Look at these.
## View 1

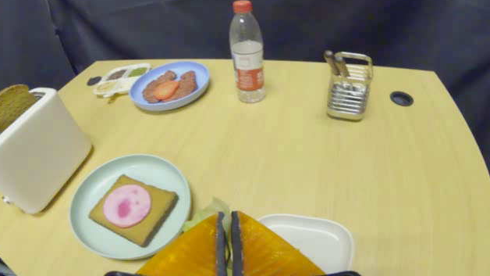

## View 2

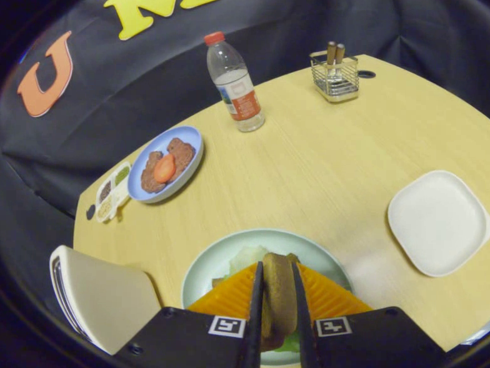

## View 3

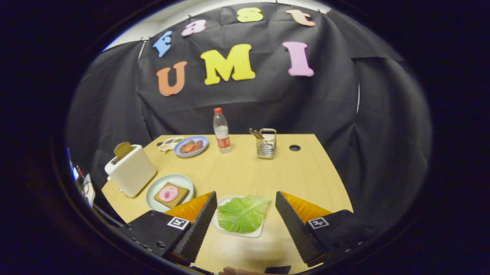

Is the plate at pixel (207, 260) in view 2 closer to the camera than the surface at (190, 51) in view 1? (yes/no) Yes
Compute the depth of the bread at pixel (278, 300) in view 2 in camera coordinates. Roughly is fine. 9 cm
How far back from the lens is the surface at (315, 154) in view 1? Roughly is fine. 40 cm
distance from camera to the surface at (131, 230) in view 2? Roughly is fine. 36 cm
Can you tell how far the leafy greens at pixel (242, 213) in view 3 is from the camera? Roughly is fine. 26 cm
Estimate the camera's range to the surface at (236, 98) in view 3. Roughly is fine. 76 cm
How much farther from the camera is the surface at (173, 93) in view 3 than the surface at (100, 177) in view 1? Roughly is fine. 40 cm
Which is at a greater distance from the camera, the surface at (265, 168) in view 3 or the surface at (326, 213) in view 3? The surface at (265, 168) in view 3
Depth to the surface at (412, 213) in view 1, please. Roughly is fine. 27 cm
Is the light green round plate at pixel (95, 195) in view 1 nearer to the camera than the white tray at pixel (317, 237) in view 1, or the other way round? The white tray
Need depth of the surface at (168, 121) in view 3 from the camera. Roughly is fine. 88 cm
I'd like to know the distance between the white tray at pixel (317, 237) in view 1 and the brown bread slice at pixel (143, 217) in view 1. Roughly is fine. 23 cm
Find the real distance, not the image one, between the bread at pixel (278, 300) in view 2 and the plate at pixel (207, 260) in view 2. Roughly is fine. 16 cm
